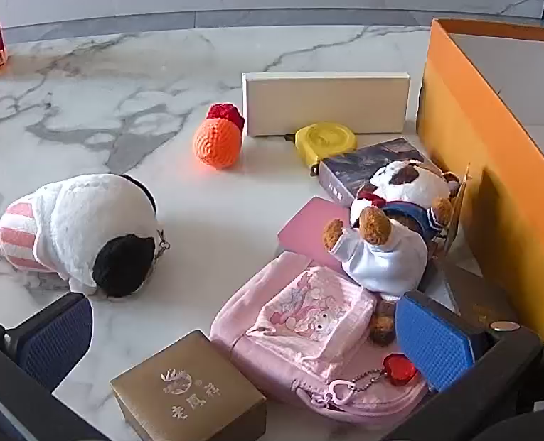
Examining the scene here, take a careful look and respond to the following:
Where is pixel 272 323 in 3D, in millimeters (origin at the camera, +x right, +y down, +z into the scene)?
(1, 57, 289)

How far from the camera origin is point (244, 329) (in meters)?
0.285

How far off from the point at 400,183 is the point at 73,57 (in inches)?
18.73

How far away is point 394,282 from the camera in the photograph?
0.281 metres

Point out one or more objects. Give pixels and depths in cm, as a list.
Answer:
- black-and-white plush (87, 231): 30.4 cm
- orange knitted ball (217, 143): 42.8 cm
- yellow tape measure (326, 140): 45.0 cm
- pink pouch (308, 331): 28.9 cm
- open orange box (515, 182): 31.1 cm
- white shirt (387, 263): 27.6 cm

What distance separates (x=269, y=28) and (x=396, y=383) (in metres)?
0.538

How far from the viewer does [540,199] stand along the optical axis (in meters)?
0.283

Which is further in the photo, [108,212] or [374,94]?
[374,94]

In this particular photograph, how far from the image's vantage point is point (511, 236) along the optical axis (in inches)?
12.59

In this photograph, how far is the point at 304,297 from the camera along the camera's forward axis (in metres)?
0.298

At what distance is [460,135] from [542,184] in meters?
0.121

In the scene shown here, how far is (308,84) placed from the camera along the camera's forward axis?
0.456m

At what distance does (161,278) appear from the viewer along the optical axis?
0.359 metres

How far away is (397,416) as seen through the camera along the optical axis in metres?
0.262

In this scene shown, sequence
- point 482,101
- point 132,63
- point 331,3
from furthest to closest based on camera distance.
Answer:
point 331,3 > point 132,63 > point 482,101

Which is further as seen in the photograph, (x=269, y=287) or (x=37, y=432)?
(x=269, y=287)

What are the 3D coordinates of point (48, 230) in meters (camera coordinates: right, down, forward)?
(-0.138, 0.008, 0.309)

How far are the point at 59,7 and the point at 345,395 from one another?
5.936 ft
